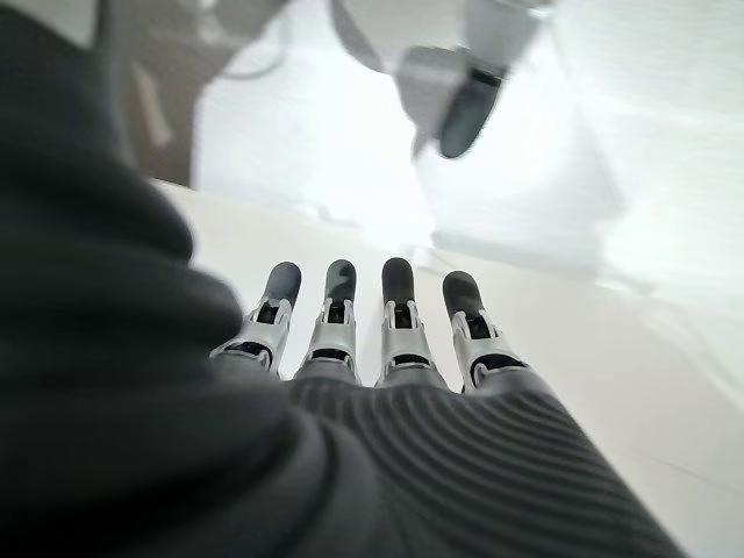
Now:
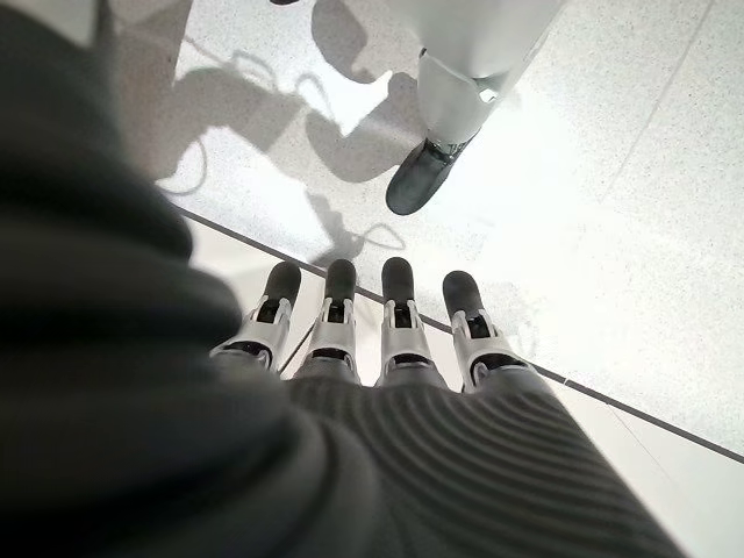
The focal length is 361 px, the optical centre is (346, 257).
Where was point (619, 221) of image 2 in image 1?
[704, 119]
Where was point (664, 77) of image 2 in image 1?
out of view
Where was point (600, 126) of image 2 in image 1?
[665, 18]
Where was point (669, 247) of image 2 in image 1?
out of view
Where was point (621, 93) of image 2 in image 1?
out of view
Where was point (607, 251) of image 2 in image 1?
[696, 155]
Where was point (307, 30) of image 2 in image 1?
out of view
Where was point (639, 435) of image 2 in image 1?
out of view
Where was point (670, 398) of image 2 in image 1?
out of view
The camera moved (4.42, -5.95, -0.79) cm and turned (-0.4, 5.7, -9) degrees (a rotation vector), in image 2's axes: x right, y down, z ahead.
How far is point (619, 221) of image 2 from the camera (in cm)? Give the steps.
In image 1: (704, 119)
Lens distortion: too large to triangulate
Estimated depth ≈ 52.6 cm
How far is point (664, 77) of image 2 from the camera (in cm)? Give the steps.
In image 1: out of view, so can't triangulate
Estimated depth ≈ 48.4 cm
